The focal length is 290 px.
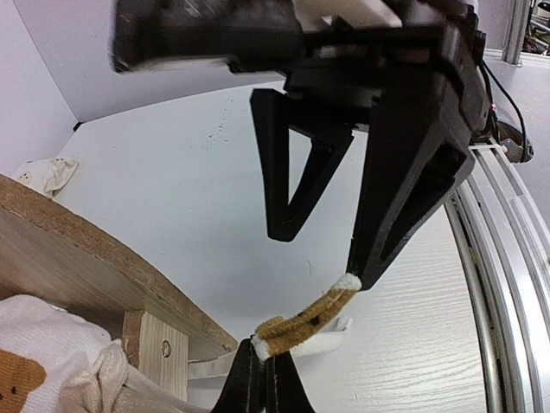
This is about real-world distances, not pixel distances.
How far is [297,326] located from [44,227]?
0.298 feet

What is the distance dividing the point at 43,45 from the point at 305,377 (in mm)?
804

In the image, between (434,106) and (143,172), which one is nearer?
(434,106)

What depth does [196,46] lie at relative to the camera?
0.062 metres

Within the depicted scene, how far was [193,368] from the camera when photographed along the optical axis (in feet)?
0.551

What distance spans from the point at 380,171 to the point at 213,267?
233mm

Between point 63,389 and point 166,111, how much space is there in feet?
1.768

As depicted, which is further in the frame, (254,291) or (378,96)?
(254,291)

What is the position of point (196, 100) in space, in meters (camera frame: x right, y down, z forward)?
(-0.152, -0.205, 0.534)

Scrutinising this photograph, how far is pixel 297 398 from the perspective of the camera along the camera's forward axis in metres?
0.061

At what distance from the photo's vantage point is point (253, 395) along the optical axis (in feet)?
0.218

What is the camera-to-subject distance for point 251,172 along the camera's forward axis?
1.215 ft

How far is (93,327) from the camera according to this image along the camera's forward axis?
0.118 meters

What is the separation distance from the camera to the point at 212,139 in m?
0.434

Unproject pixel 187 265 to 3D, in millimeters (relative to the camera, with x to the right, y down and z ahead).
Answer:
(-92, 62, 298)

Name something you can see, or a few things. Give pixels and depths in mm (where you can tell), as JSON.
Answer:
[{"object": "brown-and-white tie ribbon", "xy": [308, 324]}, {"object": "headboard", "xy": [76, 258], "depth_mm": 96}]

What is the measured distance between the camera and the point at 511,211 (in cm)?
24.6

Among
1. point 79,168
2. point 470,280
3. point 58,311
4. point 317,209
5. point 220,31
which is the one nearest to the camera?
point 220,31
